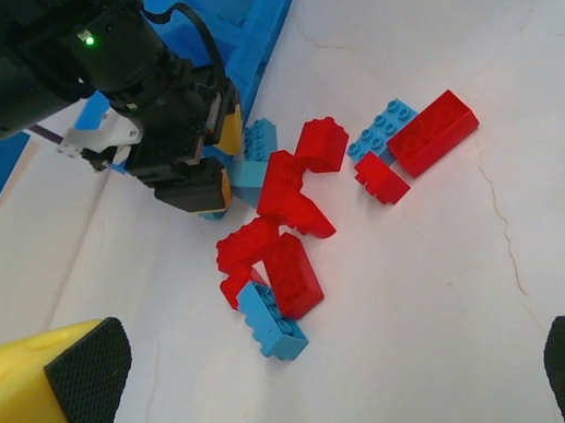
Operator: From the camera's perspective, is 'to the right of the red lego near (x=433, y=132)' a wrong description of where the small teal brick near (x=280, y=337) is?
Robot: Yes.
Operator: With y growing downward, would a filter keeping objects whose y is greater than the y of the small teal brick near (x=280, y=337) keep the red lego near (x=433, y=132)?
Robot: No.
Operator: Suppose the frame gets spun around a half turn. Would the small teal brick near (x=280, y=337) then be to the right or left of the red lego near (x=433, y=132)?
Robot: Right.
